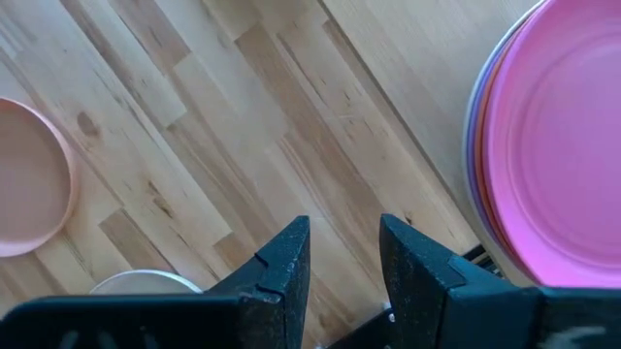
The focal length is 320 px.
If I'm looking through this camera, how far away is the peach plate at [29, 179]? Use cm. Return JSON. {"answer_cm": 37.5}
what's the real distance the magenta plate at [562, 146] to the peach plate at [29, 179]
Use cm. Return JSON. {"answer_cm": 53.0}
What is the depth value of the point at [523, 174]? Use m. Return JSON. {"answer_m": 0.179}
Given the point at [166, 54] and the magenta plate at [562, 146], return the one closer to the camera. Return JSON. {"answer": "magenta plate at [562, 146]"}
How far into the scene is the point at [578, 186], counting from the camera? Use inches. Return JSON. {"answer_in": 7.3}
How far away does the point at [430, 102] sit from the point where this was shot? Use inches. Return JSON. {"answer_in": 8.4}
